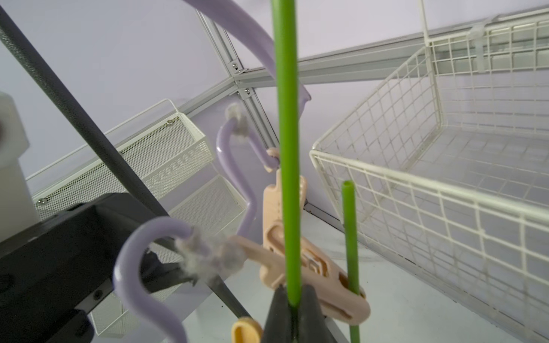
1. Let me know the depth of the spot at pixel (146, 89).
54.6 cm
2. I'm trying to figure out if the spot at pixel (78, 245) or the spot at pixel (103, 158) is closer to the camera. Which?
The spot at pixel (78, 245)
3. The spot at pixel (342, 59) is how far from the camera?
30.8 cm
